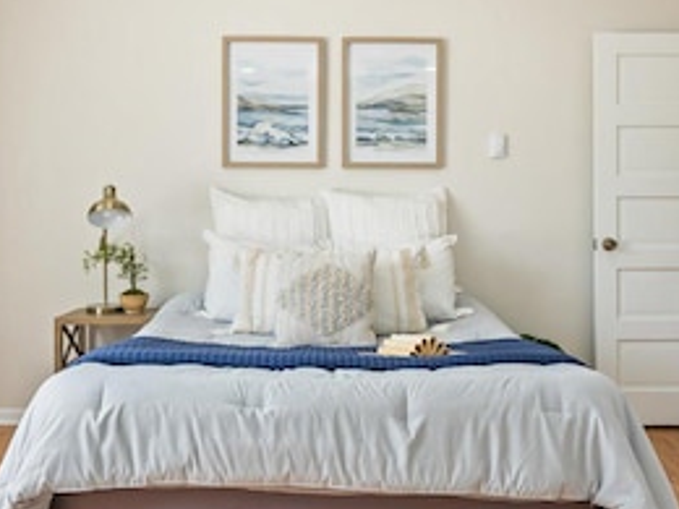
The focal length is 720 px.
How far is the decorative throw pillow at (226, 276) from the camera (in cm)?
311.4
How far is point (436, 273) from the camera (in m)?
3.129
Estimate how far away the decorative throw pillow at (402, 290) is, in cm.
286.6
